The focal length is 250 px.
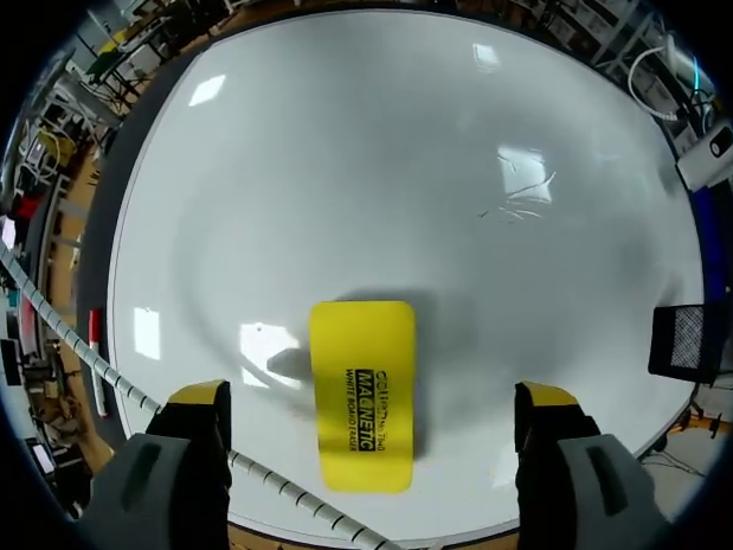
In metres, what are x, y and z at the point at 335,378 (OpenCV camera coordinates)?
(-0.014, 0.048, 0.108)

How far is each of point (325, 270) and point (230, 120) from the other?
0.553ft

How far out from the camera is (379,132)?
0.154m

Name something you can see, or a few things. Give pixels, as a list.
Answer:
- coiled hose (291, 490)

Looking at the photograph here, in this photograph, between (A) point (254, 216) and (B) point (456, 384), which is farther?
(A) point (254, 216)

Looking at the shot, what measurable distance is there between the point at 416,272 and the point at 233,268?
0.115m

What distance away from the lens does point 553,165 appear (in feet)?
0.475

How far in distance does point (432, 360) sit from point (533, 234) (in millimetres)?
107

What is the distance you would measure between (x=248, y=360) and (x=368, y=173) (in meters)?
0.141

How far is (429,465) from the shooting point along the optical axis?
123 mm

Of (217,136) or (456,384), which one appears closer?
(456,384)

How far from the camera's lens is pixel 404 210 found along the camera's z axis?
14.5 cm

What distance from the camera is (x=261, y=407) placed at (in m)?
0.134

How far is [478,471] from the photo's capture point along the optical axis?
0.391ft

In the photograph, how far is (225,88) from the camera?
6.94 inches

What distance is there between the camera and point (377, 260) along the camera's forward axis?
0.142 metres

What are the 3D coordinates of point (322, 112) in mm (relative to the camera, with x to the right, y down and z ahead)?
(-34, -125, 160)
